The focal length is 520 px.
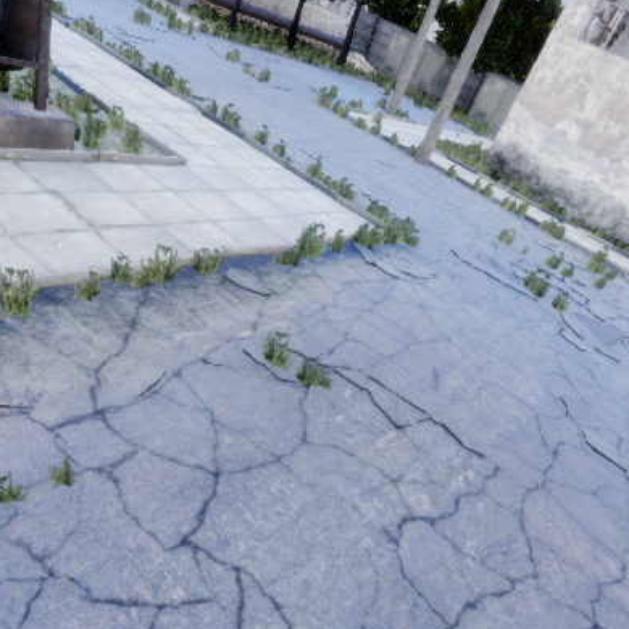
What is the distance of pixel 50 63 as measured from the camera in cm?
1241

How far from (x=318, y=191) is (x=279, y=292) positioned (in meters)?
5.23

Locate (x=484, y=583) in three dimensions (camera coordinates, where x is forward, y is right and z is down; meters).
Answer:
(4.13, 1.45, 2.29)

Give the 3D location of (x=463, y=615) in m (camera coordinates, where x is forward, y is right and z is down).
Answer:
(3.79, 1.17, 2.37)

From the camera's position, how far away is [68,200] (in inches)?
283

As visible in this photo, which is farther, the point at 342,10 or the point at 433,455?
the point at 342,10

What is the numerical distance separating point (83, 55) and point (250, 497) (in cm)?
1398

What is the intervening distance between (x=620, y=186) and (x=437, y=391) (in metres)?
16.9

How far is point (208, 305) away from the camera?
6.30 m

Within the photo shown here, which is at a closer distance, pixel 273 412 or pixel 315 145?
pixel 273 412

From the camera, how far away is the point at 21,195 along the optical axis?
6.95 m

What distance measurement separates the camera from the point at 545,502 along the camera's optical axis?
5322mm

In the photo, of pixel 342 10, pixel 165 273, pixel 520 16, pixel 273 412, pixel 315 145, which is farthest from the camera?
pixel 342 10

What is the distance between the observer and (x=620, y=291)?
14.3m

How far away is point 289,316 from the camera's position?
6.74 m

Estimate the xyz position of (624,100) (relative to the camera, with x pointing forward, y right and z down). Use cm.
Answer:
(1867, 1095, -742)

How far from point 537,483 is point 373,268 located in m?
4.71

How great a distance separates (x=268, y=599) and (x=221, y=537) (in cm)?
56

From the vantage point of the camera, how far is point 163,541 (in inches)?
139

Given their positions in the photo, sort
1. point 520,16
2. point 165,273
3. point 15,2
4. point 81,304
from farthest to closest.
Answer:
point 520,16 → point 15,2 → point 165,273 → point 81,304

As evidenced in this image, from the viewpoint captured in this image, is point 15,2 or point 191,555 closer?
point 191,555

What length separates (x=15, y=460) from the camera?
3688 millimetres

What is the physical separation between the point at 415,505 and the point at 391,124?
2232 cm
